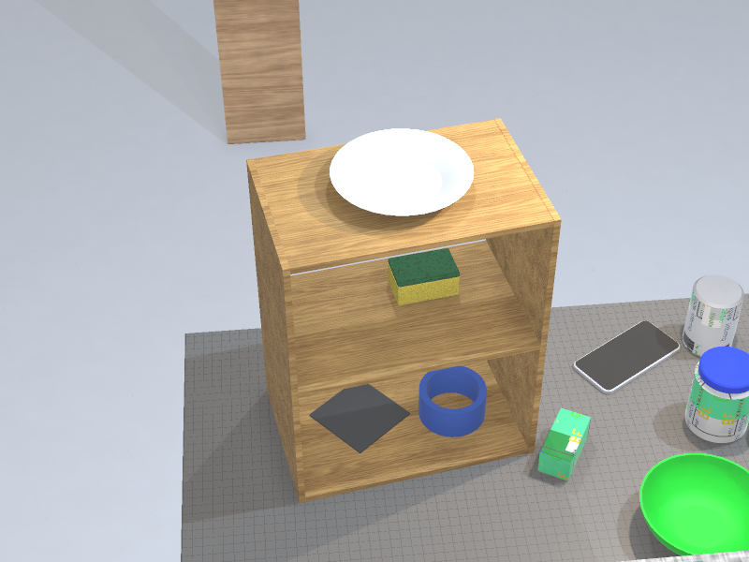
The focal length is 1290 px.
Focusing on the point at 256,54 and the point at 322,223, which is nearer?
the point at 322,223

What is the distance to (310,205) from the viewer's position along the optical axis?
1544mm

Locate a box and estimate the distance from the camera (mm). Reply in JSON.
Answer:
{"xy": [564, 444], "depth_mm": 1757}

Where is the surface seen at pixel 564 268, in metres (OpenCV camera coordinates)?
(0.508, -0.034, 3.447)

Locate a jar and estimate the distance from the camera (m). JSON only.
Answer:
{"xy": [719, 395], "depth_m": 1.747}

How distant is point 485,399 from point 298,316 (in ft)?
0.996

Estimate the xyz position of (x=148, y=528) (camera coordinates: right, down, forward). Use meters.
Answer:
(-0.495, 0.542, 2.814)

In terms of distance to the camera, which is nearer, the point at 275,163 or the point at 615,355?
the point at 275,163

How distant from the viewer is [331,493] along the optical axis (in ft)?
5.714

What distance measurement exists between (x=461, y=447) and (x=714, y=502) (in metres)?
0.350

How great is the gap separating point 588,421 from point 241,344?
541 mm

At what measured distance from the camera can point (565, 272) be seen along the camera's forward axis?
343.5cm

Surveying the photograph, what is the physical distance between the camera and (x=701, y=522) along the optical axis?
1.705 metres

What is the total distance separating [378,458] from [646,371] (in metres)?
0.434

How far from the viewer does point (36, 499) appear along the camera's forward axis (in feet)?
9.434

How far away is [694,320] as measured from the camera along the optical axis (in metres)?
1.905

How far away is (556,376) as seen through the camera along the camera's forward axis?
191.1 cm

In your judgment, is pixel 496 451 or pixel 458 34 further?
pixel 458 34

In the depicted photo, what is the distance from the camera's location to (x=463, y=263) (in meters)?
1.776
